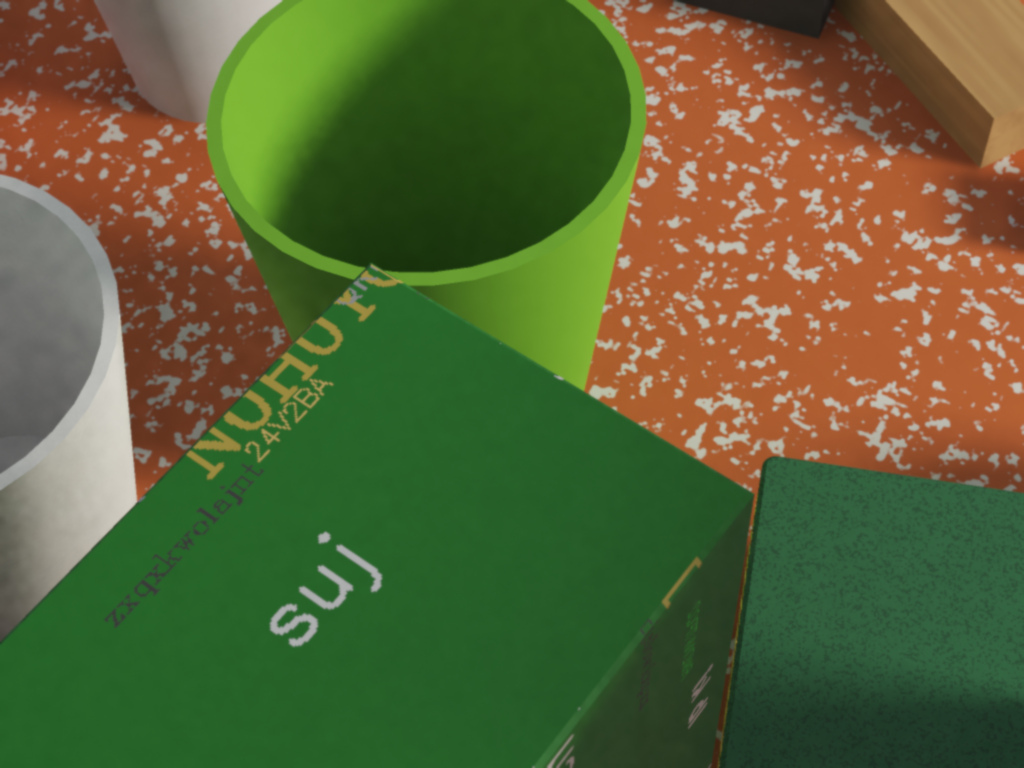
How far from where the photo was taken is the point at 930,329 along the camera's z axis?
45.2 cm

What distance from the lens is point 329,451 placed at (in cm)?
25.1

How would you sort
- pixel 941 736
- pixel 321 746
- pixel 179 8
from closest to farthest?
1. pixel 321 746
2. pixel 941 736
3. pixel 179 8

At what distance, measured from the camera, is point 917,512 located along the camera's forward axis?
377 millimetres

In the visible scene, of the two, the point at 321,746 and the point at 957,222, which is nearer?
the point at 321,746

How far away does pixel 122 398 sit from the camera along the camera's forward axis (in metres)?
0.372

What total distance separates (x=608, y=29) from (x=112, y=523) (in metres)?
0.148

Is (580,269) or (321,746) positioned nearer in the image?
(321,746)

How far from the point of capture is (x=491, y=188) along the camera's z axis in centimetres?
42.6

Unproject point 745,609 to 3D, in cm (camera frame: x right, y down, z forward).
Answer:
(4.7, 4.5, 36.6)

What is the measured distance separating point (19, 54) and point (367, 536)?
1.037 feet

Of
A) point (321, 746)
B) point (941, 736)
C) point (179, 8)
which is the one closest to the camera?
point (321, 746)

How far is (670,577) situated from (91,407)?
15.0 centimetres

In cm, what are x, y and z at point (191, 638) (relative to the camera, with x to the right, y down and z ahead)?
(-4.2, 3.3, 23.6)

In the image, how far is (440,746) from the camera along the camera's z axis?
0.744 feet

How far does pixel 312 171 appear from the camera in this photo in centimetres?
40.4

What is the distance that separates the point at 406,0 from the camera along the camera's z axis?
1.269ft

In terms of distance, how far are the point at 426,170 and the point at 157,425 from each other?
0.300ft

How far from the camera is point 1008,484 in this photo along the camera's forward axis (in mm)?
427

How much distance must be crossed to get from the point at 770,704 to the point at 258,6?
223 mm

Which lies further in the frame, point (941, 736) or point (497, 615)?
point (941, 736)

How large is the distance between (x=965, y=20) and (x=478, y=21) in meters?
0.159

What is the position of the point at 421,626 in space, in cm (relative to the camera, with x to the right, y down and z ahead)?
(-1.2, 3.1, 23.6)
